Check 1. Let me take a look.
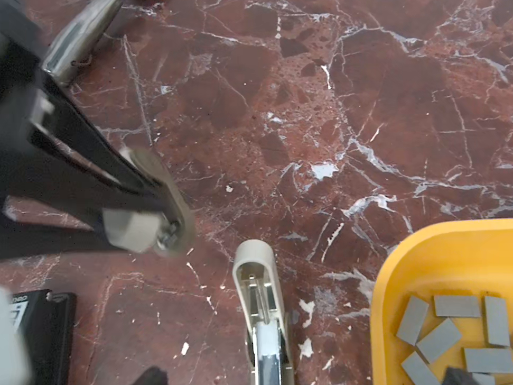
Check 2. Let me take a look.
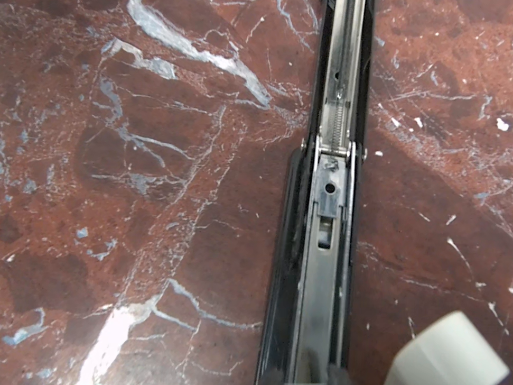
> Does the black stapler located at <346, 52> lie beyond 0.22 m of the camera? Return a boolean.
false
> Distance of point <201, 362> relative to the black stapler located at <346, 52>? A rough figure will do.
around 0.13 m
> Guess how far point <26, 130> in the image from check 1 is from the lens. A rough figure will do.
around 0.13 m
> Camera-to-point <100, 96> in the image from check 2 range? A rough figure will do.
around 0.17 m
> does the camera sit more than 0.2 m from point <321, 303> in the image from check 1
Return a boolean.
true
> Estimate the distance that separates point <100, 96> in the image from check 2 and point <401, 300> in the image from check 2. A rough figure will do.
around 0.16 m
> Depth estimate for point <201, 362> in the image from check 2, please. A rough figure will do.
around 0.15 m
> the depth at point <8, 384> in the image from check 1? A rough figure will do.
around 0.09 m
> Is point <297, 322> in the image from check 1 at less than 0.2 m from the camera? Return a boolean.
false
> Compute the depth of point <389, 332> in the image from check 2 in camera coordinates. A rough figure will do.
around 0.14 m
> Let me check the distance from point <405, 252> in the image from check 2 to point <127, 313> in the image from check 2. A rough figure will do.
around 0.12 m
